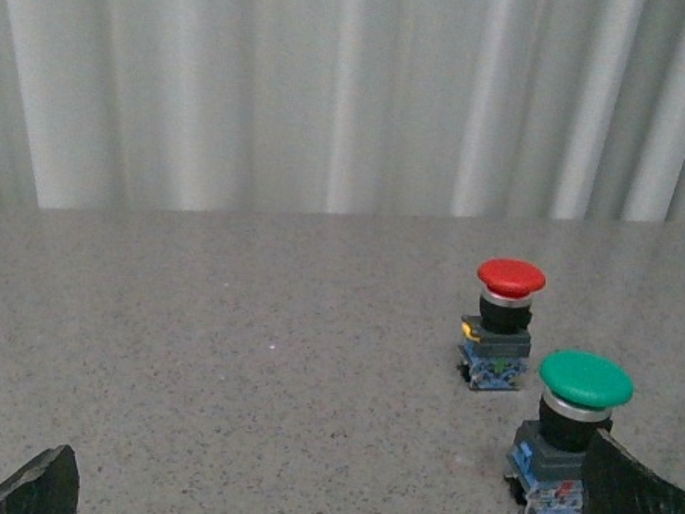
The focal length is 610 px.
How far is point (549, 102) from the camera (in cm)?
63.6
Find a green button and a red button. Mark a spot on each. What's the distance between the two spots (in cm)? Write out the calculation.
Green button: pixel (586, 379), depth ≈ 26.7 cm
Red button: pixel (511, 276), depth ≈ 35.3 cm
Gap across the image ≈ 5.3 cm
Depth gap = 35.3 − 26.7 = 8.6 cm
Distance = √(gap across the image² + depth gap²) = √(5.3² + 8.6²) = 10.1 cm
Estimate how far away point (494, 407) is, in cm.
37.1
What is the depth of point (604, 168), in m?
0.666
